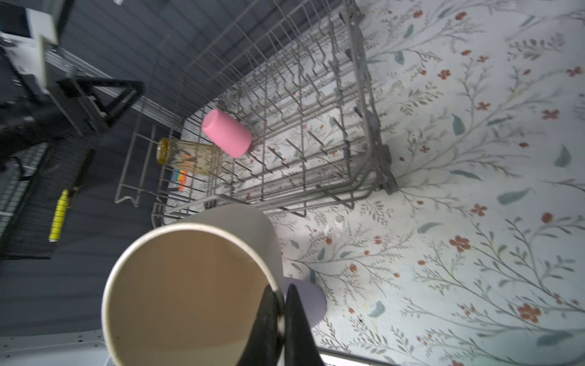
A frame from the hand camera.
1. Which one is more in the foreground, the spot at (397, 35) or the spot at (72, 241)?
spot at (397, 35)
2. Is the spot at (83, 282) set back farther from the camera than the beige cup at (189, 285)? (yes/no)
Write not visible for anything that's not in the picture.
yes
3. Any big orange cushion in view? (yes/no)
no
